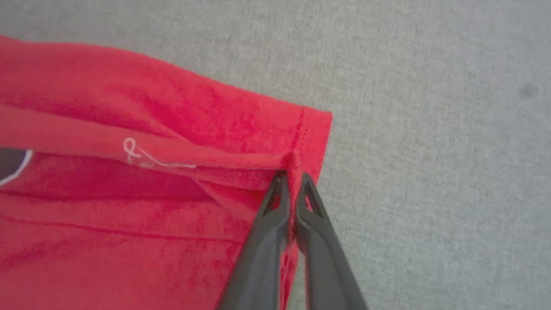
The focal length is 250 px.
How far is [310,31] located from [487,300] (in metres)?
0.190

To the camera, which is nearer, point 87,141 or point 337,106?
point 87,141

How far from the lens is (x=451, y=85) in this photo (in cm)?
16.1

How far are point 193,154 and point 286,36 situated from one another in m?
0.096

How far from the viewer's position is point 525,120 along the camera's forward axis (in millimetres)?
162

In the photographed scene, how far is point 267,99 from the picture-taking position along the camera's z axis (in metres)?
0.136

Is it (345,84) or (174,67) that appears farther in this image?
(345,84)

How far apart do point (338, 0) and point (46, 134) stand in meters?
0.182

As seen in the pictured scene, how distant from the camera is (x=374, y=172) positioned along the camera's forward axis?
5.58 inches

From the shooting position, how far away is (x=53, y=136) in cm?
11.1

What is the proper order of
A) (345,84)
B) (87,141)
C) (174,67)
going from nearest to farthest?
(87,141) < (174,67) < (345,84)

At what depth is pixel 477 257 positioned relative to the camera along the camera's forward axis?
0.139 metres

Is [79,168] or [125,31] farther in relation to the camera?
[125,31]

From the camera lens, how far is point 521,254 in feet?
0.466

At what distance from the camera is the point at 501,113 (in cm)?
16.1

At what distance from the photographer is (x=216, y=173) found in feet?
0.389

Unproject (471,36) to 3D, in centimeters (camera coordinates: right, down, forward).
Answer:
(14.2, -8.6, 17.4)

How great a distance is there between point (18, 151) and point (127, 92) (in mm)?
60

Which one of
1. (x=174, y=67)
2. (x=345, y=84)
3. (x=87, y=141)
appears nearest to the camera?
(x=87, y=141)

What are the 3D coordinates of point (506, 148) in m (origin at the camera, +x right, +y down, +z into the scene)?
(0.150, -0.004, 0.155)

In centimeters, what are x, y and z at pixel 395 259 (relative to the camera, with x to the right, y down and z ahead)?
(6.5, 5.7, 13.3)

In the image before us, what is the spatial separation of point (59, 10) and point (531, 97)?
1.030ft

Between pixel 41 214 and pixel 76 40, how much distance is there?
0.318 ft
